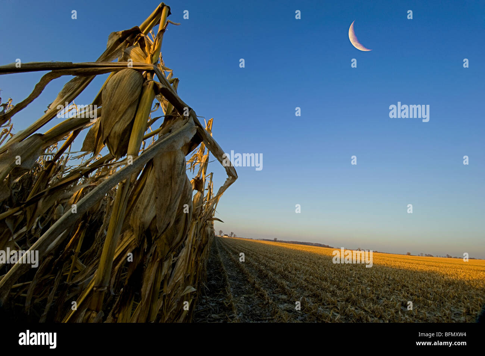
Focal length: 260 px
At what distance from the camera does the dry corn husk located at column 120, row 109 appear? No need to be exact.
62 cm
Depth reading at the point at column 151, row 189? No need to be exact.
63 cm
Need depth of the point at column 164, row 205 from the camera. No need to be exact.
62 cm
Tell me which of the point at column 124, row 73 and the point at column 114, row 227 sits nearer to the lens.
the point at column 114, row 227
